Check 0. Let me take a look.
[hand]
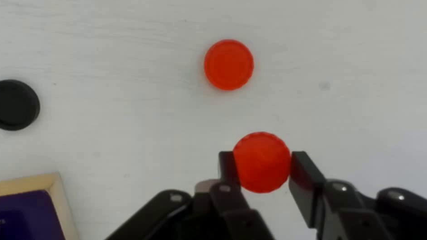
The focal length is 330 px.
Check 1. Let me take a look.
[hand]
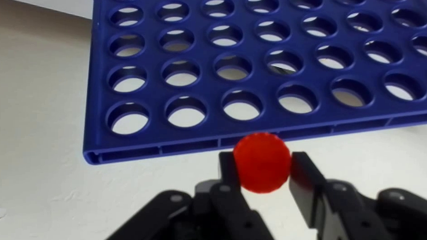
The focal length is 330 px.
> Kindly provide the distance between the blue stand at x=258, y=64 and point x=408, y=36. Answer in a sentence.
The estimated distance from point x=408, y=36 to the blue stand at x=258, y=64 is 111 mm.
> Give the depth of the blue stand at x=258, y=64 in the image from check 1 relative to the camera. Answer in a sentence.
Measured from the camera, the blue stand at x=258, y=64 in the image from check 1 is 220 mm away.
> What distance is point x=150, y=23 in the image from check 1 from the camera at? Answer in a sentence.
The range from the camera to point x=150, y=23 in the image from check 1 is 237 mm.
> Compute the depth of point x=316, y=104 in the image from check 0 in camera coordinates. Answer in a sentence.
Looking through the camera, point x=316, y=104 in the image from check 0 is about 229 mm away.
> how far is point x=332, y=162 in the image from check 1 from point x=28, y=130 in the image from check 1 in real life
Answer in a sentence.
Going straight from point x=28, y=130 in the image from check 1 to point x=332, y=162 in the image from check 1 covers 454 mm.
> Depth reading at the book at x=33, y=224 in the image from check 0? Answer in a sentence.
The book at x=33, y=224 in the image from check 0 has a depth from the camera of 199 mm.
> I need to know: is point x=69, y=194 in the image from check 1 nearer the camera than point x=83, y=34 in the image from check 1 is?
yes
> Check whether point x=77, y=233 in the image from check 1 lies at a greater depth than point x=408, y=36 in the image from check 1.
yes
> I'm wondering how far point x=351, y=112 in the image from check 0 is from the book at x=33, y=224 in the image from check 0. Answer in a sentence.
A straight line from the book at x=33, y=224 in the image from check 0 to point x=351, y=112 in the image from check 0 would be 220 mm long.
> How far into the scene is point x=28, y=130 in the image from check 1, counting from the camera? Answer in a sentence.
Seen from the camera, point x=28, y=130 in the image from check 1 lies at a depth of 338 mm.
